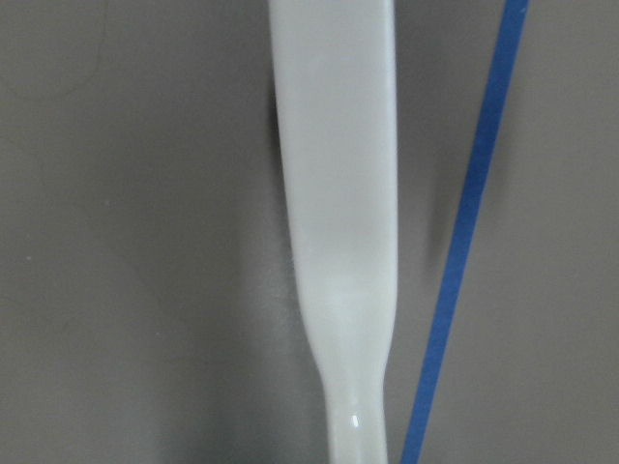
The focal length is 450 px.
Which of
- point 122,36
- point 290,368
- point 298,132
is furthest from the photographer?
point 290,368

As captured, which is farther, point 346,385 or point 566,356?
point 566,356

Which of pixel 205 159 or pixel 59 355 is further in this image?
pixel 59 355

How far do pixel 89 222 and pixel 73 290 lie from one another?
3.7 cm

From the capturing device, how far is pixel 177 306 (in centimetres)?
22.2

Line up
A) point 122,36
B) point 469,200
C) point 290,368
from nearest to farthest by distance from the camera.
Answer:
point 122,36 → point 469,200 → point 290,368

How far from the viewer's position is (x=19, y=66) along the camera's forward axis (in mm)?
186

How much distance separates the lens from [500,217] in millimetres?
213

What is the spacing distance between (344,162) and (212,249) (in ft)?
0.285

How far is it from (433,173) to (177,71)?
0.398 feet

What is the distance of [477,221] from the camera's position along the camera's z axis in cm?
21.4

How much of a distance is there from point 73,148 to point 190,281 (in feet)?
0.260

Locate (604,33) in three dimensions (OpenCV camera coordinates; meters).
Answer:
(0.125, -0.084, 0.190)

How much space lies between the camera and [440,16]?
0.608 ft

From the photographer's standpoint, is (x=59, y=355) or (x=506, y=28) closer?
(x=506, y=28)

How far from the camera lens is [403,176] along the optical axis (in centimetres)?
20.6

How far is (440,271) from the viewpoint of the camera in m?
0.221

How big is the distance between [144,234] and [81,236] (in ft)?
0.096

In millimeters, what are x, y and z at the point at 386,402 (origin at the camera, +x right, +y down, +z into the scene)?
(41, 93, 242)

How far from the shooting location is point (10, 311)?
0.220 m

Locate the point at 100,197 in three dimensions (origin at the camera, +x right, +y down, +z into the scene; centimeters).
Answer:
(-9.6, -1.5, 20.5)

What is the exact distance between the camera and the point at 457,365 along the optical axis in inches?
9.34

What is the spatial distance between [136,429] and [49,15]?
206mm
